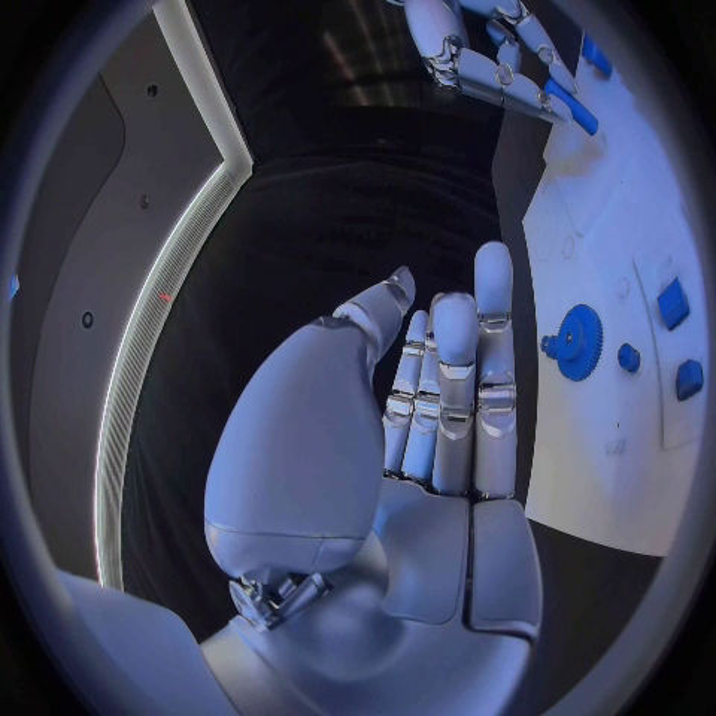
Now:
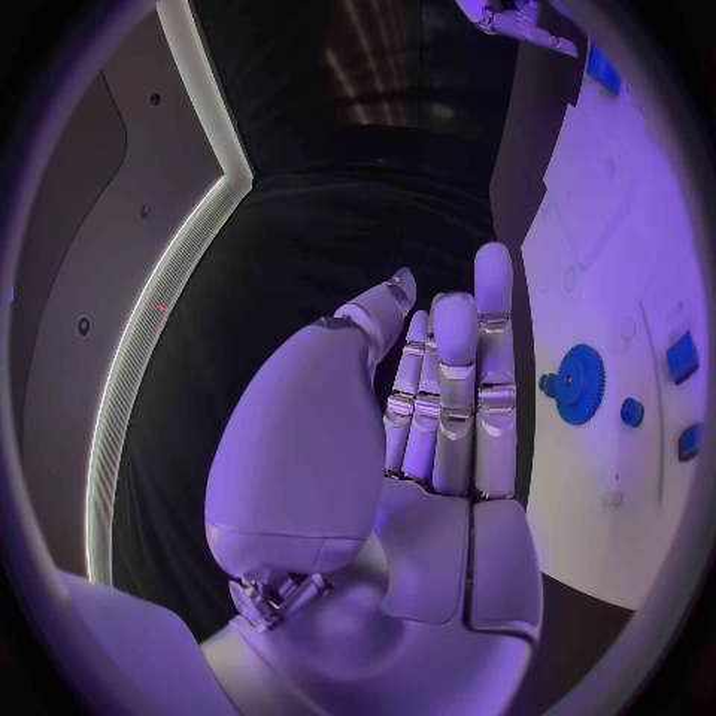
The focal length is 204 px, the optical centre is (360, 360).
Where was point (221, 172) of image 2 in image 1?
[221, 159]
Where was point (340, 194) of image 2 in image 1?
[342, 176]
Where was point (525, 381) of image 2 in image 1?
[528, 347]
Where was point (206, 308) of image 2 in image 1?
[210, 293]
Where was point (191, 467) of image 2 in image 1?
[199, 451]
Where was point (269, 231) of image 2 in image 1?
[271, 215]
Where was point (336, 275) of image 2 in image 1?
[340, 255]
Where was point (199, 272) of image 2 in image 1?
[201, 259]
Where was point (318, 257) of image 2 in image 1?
[321, 238]
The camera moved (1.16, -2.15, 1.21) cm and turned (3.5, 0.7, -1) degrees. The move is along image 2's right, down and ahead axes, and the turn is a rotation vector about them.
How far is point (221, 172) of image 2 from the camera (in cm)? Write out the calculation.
Same point in image 1: (221, 159)
Lens distortion: too large to triangulate
Depth: about 102.4 cm
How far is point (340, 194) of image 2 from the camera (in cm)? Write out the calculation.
Same point in image 1: (342, 176)
Lens distortion: too large to triangulate
Depth: about 96.1 cm
